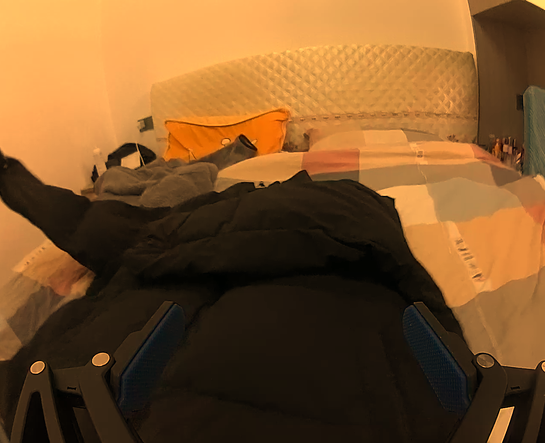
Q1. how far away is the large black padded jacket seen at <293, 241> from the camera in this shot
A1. About 12.2 inches

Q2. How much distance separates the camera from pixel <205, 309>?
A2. About 11.0 inches

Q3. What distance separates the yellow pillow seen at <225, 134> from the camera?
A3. About 44.6 inches

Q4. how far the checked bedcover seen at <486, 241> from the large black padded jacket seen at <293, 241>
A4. About 14.4 inches

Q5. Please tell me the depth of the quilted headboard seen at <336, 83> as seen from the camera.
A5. About 41.4 inches

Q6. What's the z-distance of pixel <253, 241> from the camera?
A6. About 12.6 inches

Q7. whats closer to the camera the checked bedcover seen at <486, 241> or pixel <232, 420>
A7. Pixel <232, 420>

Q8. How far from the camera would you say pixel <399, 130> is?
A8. About 36.3 inches

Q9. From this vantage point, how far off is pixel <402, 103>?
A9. About 39.6 inches

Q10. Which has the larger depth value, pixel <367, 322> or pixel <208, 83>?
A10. Pixel <208, 83>

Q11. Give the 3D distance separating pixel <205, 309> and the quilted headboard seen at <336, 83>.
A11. About 44.0 inches

